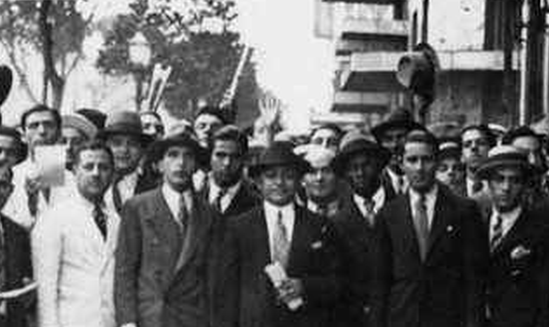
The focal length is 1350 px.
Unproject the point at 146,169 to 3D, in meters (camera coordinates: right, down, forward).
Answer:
(-0.83, 0.04, 8.70)

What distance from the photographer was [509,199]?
742cm

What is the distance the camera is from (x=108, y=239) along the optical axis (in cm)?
769

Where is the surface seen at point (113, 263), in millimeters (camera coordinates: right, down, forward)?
(-914, 568, 7624)

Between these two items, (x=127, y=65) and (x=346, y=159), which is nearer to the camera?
(x=346, y=159)

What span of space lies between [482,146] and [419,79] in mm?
4164

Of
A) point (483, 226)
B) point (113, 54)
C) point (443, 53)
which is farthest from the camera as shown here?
point (113, 54)

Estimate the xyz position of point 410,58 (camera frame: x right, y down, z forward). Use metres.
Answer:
(1.32, -1.02, 13.10)

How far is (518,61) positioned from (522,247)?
11583 mm

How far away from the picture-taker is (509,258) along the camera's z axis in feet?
24.0

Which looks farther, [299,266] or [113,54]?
[113,54]

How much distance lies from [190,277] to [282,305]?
1.84 feet

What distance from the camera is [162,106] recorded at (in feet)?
141

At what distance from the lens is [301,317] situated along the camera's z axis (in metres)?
7.43

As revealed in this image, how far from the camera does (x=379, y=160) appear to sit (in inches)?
320

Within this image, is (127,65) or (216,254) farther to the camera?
(127,65)

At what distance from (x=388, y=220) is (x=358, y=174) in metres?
0.76

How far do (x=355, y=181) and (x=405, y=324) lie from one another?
1.18 metres

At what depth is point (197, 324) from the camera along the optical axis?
24.7ft

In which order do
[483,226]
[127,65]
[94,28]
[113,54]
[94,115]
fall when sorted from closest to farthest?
[483,226], [94,115], [127,65], [113,54], [94,28]

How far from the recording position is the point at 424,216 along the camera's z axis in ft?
24.2

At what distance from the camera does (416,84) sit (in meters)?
13.1

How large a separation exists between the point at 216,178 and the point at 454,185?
158 centimetres
